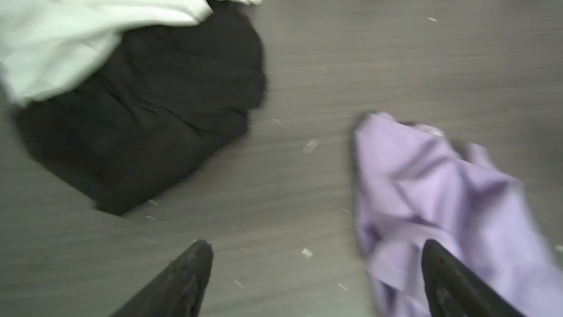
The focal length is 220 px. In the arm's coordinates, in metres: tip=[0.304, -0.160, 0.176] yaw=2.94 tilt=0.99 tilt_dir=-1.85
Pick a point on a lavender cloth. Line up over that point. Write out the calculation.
Lavender cloth: at (428, 194)
Where the gripper would land: (292, 262)
Error right in the image ≈ 0.132 m
Error up in the image ≈ 0.054 m
Image right, in the arm's axes = (cos(yaw), sin(yaw)) = (cos(2.94), sin(2.94)) = (-0.980, 0.200)
Image up, in the arm's axes = (-sin(yaw), cos(yaw)) = (-0.200, -0.980)
Move = error right × image right + error up × image up = 0.132 × (-0.980, 0.200) + 0.054 × (-0.200, -0.980) = (-0.140, -0.027) m
Target = tip + move = (0.304, -0.160) + (-0.140, -0.027) = (0.164, -0.187) m
Length of the move = √((-0.140)² + (-0.027)²) = 0.143 m
Lined up before moving (within 0.02 m)? 0.143 ≥ 0.02, so no
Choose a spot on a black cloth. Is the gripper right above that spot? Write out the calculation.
Black cloth: at (125, 134)
Where the gripper would land: (292, 262)
Error right in the image ≈ -0.197 m
Error up in the image ≈ 0.122 m
Image right, in the arm's axes = (cos(yaw), sin(yaw)) = (cos(2.94), sin(2.94)) = (-0.980, 0.200)
Image up, in the arm's axes = (-sin(yaw), cos(yaw)) = (-0.200, -0.980)
Move = error right × image right + error up × image up = -0.197 × (-0.980, 0.200) + 0.122 × (-0.200, -0.980) = (0.169, -0.159) m
Target = tip + move = (0.304, -0.160) + (0.169, -0.159) = (0.473, -0.319) m
Length of the move = √(0.169² + (-0.159)²) = 0.232 m
Lined up (within 0.02 m)? 0.232 ≥ 0.02, so no
